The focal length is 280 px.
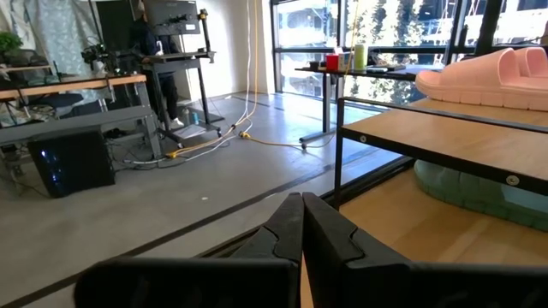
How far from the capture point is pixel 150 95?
8.861ft

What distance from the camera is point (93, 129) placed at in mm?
1998

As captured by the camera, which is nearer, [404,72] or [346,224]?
[346,224]

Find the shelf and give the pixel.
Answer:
[445,140]

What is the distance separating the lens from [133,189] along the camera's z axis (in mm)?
2029

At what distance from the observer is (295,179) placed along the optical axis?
6.844 feet

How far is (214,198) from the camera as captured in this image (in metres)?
1.888

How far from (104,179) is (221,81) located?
8.330ft

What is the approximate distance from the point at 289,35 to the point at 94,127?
2.957 meters

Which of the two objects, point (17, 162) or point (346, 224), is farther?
point (17, 162)

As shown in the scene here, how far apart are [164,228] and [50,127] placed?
4.277ft

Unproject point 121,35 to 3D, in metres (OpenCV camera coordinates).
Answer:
(-1.942, -1.516, 3.428)

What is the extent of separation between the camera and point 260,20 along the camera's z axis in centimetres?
398.3

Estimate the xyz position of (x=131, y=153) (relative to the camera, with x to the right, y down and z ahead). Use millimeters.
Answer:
(-1328, -29, 2523)

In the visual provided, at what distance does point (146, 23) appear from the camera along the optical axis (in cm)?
240.9

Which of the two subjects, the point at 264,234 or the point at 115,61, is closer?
the point at 264,234

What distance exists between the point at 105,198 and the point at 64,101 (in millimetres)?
1137

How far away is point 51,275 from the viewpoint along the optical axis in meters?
1.332
